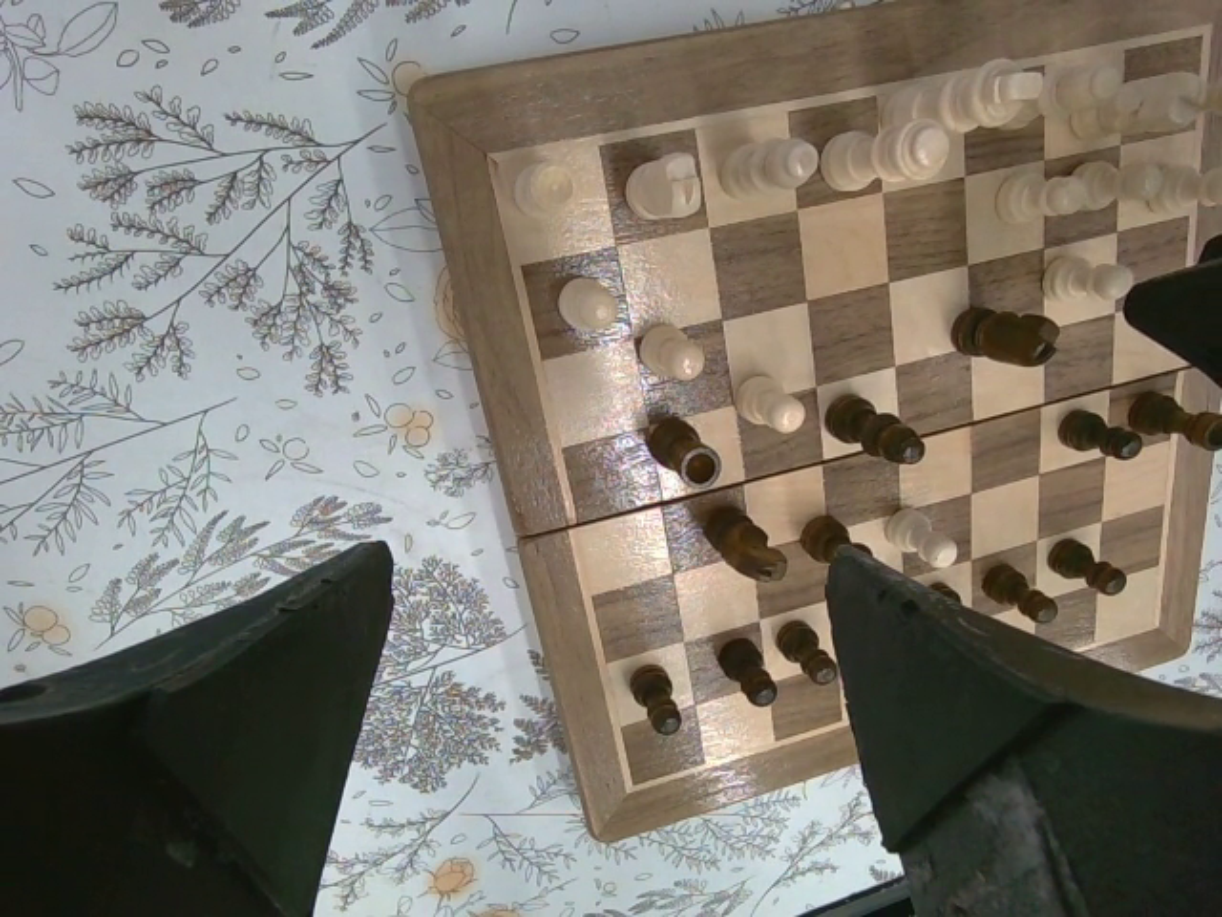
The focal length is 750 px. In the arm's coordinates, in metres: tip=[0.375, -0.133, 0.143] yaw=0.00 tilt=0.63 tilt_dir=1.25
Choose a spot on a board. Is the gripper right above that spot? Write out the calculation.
Board: at (816, 287)
Where the gripper would land: (538, 441)
Gap right in the picture ~ 0.094 m
Gap up in the picture ~ 0.050 m
Picture right, in the arm's axes = (cos(yaw), sin(yaw)) = (cos(0.00), sin(0.00)) = (1.000, 0.000)
Picture up, in the arm's axes = (-sin(yaw), cos(yaw)) = (0.000, 1.000)
Move = gap right * picture right + gap up * picture up = 0.094 * (1.000, 0.000) + 0.050 * (0.000, 1.000) = (0.094, 0.050) m
Target = tip + move = (0.375, -0.133) + (0.094, 0.050) = (0.469, -0.083) m
Distance to move = sqrt(0.094**2 + 0.050**2) = 0.106 m
Lined up (within 0.02 m)? 0.106 >= 0.02, so no
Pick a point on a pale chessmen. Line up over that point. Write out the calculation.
Pale chessmen: at (663, 186)
Where the gripper would land: (538, 441)
Gap right in the picture ~ 0.031 m
Gap up in the picture ~ 0.078 m
Picture right, in the arm's axes = (cos(yaw), sin(yaw)) = (cos(0.00), sin(0.00)) = (1.000, 0.000)
Picture up, in the arm's axes = (-sin(yaw), cos(yaw)) = (0.000, 1.000)
Move = gap right * picture right + gap up * picture up = 0.031 * (1.000, 0.000) + 0.078 * (0.000, 1.000) = (0.031, 0.078) m
Target = tip + move = (0.375, -0.133) + (0.031, 0.078) = (0.406, -0.055) m
Distance to move = sqrt(0.031**2 + 0.078**2) = 0.084 m
Already lined up (within 0.02 m)? 0.084 >= 0.02, so no
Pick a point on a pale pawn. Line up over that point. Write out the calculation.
Pale pawn: at (909, 530)
Where the gripper would land: (538, 441)
Gap right in the picture ~ 0.137 m
Gap up in the picture ~ -0.038 m
Picture right, in the arm's axes = (cos(yaw), sin(yaw)) = (cos(0.00), sin(0.00)) = (1.000, 0.000)
Picture up, in the arm's axes = (-sin(yaw), cos(yaw)) = (0.000, 1.000)
Move = gap right * picture right + gap up * picture up = 0.137 * (1.000, 0.000) + (-0.038) * (0.000, 1.000) = (0.137, -0.038) m
Target = tip + move = (0.375, -0.133) + (0.137, -0.038) = (0.512, -0.171) m
Distance to move = sqrt(0.137**2 + (-0.038)**2) = 0.142 m
Already lined up (within 0.02 m)? 0.142 >= 0.02, so no
